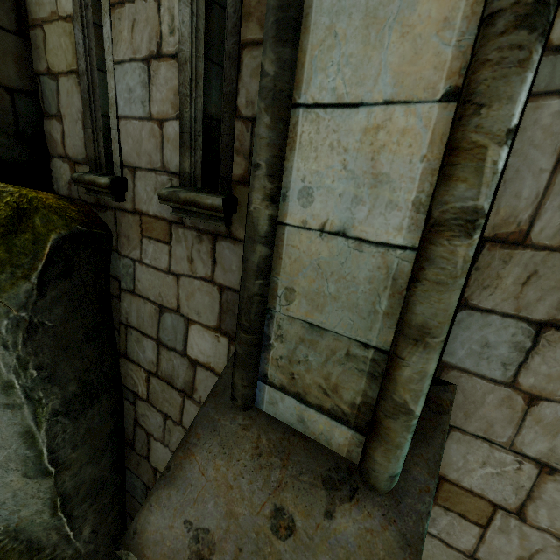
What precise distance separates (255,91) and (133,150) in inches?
38.7

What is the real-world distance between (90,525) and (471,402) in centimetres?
316

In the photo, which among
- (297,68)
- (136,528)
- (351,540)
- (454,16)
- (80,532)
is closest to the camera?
(454,16)

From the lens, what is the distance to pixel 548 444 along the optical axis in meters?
1.02

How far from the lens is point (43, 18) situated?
76.9 inches

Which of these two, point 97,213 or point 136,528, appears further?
point 97,213

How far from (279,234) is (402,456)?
2.51ft

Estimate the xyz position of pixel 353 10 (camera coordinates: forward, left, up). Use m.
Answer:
(0.65, -0.17, 0.62)

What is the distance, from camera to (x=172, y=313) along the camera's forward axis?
76.9 inches

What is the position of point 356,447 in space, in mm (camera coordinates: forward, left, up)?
(924, -253, -553)

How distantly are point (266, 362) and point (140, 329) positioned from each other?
154cm

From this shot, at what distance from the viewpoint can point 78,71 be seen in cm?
192

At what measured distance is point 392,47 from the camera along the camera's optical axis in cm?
62

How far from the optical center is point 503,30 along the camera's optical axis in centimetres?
51

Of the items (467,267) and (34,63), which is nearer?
(467,267)

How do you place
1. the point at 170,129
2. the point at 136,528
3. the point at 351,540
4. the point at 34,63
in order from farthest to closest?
the point at 34,63, the point at 170,129, the point at 136,528, the point at 351,540

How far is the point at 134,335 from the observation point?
223 cm

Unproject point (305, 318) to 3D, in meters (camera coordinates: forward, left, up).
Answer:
(0.91, -0.08, -0.13)

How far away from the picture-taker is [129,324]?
224 centimetres

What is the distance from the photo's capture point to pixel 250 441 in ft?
3.46

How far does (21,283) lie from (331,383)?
1.90 meters

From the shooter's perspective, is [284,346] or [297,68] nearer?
[297,68]

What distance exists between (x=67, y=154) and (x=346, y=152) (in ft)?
8.11
